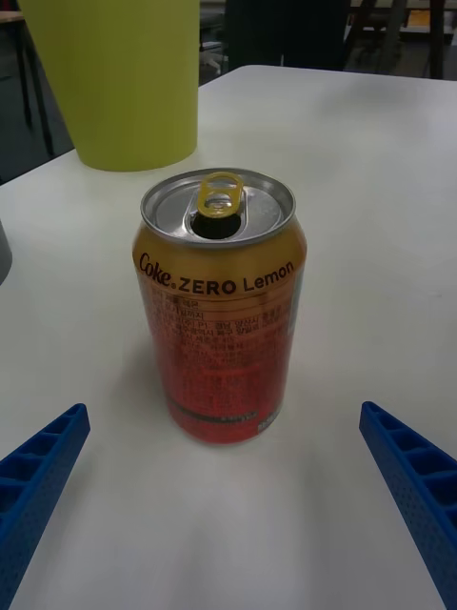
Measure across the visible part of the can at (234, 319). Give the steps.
Physical span: about 12.9 cm
Edge pixels: (200, 170), (261, 432)
Span in pixels = sqrt((261 - 200)^2 + (432 - 170)^2) = 269 px
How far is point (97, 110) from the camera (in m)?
0.405
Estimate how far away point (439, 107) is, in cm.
61.4
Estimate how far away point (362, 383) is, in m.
0.219
